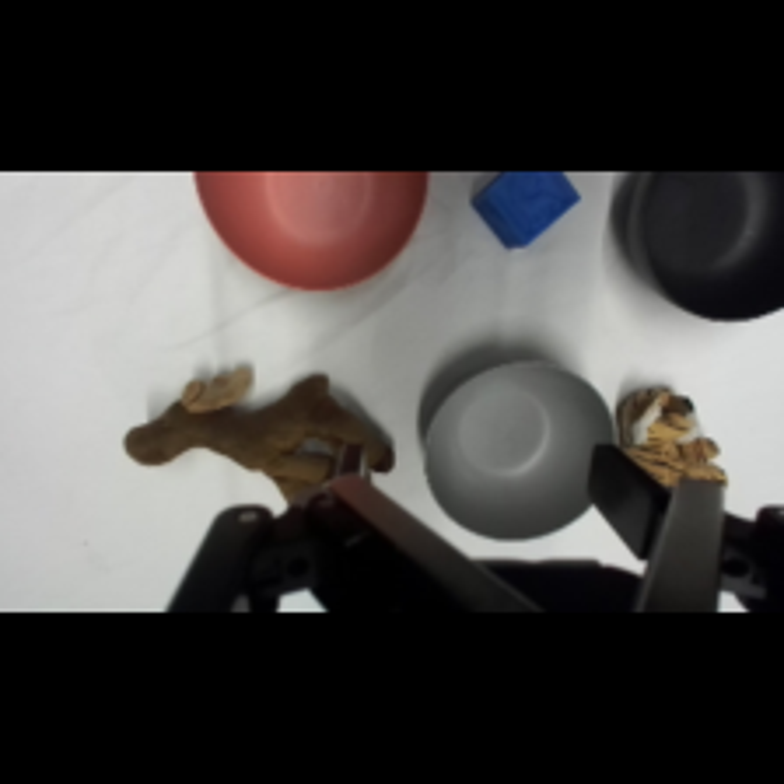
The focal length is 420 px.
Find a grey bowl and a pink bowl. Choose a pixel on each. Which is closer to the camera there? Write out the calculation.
Grey bowl: pixel (509, 453), depth ≈ 43.3 cm
Pink bowl: pixel (299, 229), depth ≈ 37.3 cm
Comparison: 37.3 < 43.3
Closer: pink bowl
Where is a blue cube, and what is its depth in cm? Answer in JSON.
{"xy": [519, 204], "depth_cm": 33.3}
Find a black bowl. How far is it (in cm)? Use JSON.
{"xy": [712, 239], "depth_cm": 38.8}
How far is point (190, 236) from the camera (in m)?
0.37
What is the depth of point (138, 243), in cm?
37.2
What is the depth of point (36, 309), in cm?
38.4
